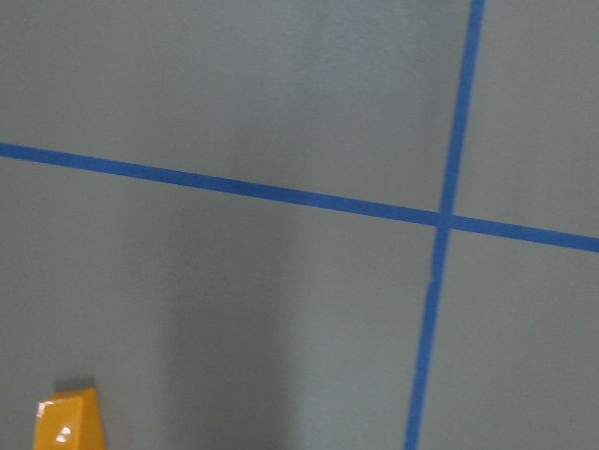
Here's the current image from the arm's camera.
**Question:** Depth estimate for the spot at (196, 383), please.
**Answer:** The depth is 340 mm.

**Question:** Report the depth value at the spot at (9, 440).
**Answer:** Around 346 mm.

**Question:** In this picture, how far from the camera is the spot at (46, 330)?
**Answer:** Approximately 344 mm.

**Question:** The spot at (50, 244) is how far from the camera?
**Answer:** Depth: 344 mm.

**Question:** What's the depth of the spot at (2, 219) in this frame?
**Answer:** The camera is 346 mm from the spot at (2, 219).

